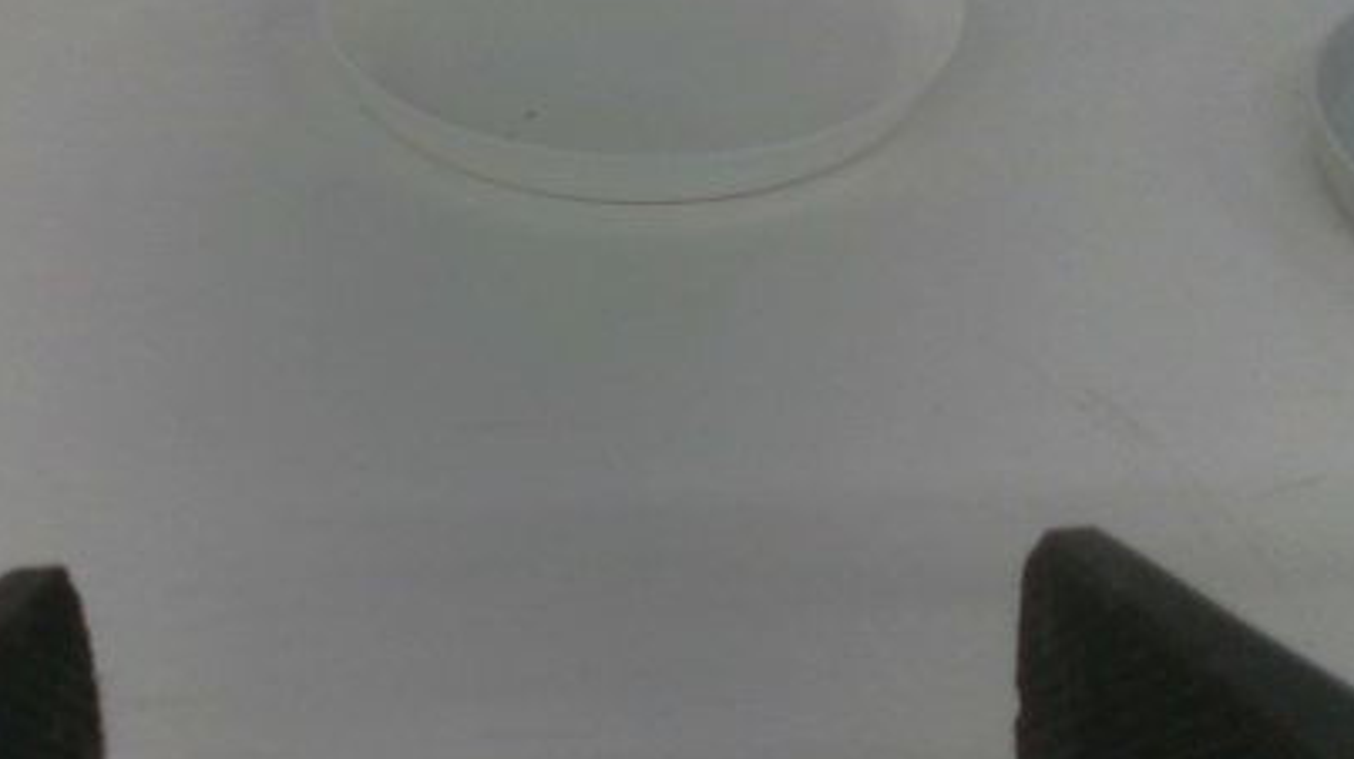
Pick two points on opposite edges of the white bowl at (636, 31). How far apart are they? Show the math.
True size ≈ 18.1 cm
Edges: (327, 30), (959, 30)
Size in pixels = 959 − 327 = 632 px
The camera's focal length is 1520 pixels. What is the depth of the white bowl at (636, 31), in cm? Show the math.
Distance from the camera = focal length × true size / size in pixels = 1520 × 18.1 / 632 = 43.5 cm
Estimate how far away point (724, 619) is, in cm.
28.0
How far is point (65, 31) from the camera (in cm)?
46.8
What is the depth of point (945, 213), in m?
0.383
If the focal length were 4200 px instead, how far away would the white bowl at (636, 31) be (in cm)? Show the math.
Distance from the camera = focal length × true size / size in pixels = 4200 × 18.1 / 632 = 120.3 cm
